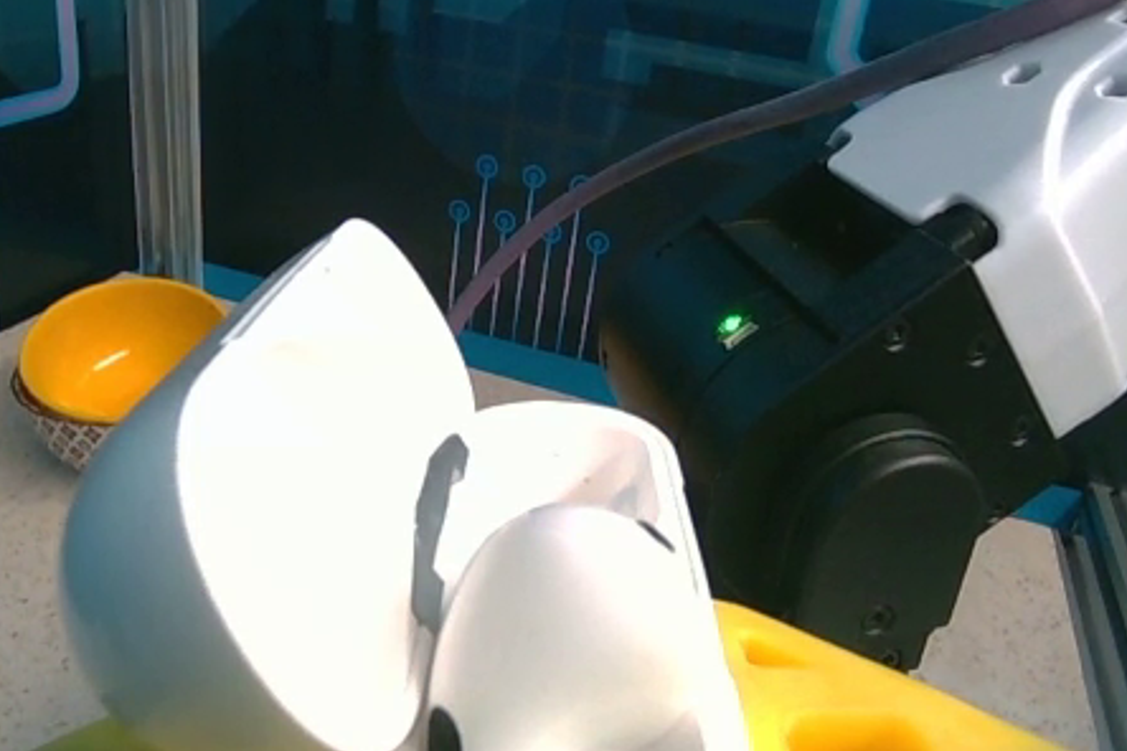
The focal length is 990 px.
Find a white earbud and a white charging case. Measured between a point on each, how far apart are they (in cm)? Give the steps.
White earbud: at (567, 653), depth ≈ 6.1 cm
White charging case: at (239, 544), depth ≈ 5.6 cm
Offset in the image plane ≈ 2.0 cm
Depth offset = 6.1 - 5.6 = 0.5 cm
Distance = √(offset in the image plane² + depth offset²) = √(2.0² + 0.5²) = 2.1 cm
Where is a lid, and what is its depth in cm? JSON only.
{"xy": [328, 394], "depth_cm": 6.9}
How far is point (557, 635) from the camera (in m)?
0.061
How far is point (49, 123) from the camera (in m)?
0.702
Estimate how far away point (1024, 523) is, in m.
0.612
